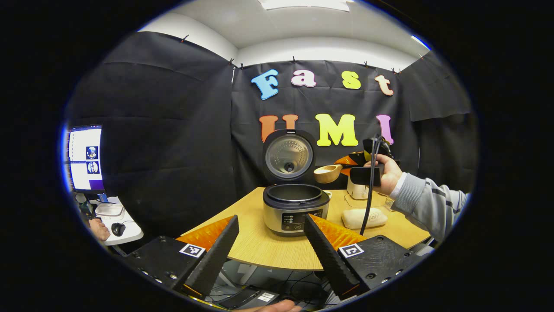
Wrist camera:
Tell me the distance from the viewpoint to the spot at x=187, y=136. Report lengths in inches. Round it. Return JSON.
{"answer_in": 29}

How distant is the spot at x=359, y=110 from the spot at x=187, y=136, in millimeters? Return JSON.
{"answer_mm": 1290}

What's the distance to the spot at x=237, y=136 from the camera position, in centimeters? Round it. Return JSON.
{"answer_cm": 108}

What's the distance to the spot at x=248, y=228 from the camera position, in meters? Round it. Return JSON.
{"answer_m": 0.44}

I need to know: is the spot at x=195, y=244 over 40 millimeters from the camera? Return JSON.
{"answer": true}

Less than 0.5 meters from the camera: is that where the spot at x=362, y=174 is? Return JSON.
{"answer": true}

